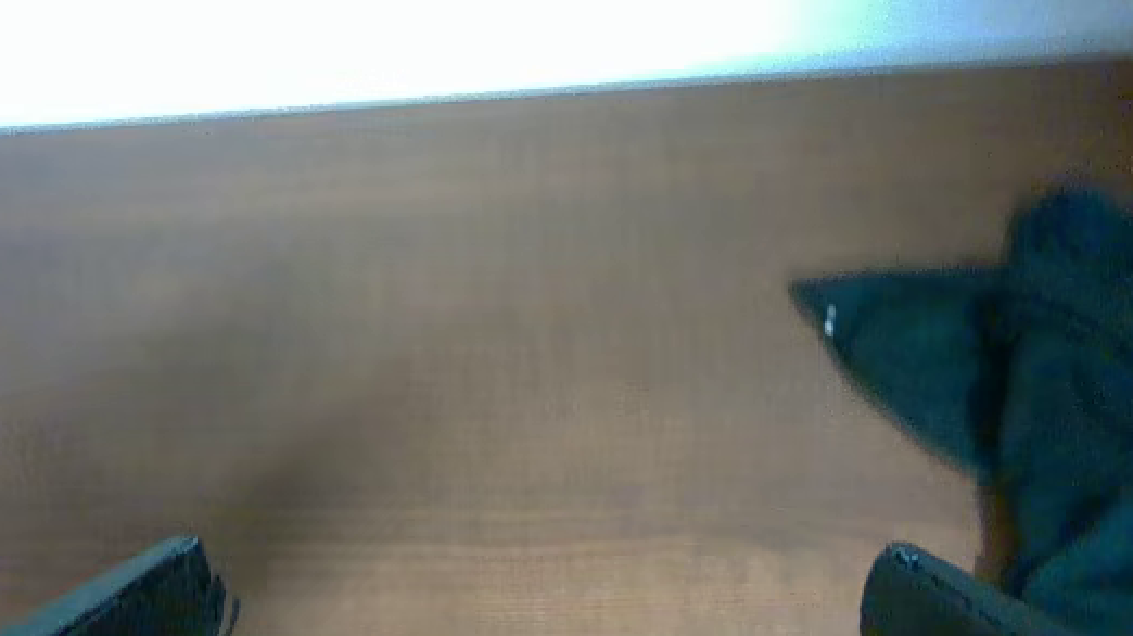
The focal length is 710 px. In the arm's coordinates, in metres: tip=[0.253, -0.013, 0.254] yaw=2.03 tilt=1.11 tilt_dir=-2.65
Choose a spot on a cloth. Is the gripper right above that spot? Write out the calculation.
Cloth: at (1049, 363)
Spot straight below the gripper: below the picture
Gap right in the picture ≈ 0.271 m
Gap up in the picture ≈ 0.195 m
Picture right, in the arm's axes = (cos(yaw), sin(yaw)) = (cos(2.03), sin(2.03)) = (-0.443, 0.896)
Picture up, in the arm's axes = (-sin(yaw), cos(yaw)) = (-0.896, -0.443)
Move = gap right × picture right + gap up × picture up = 0.271 × (-0.443, 0.896) + 0.195 × (-0.896, -0.443) = (-0.295, 0.156) m
New position = tip + move = (0.253, -0.013) + (-0.295, 0.156) = (-0.042, 0.143) m
Distance to move = √((-0.295)² + 0.156²) = 0.334 m
Lined up (within 0.02 m)? 0.334 ≥ 0.02, so no
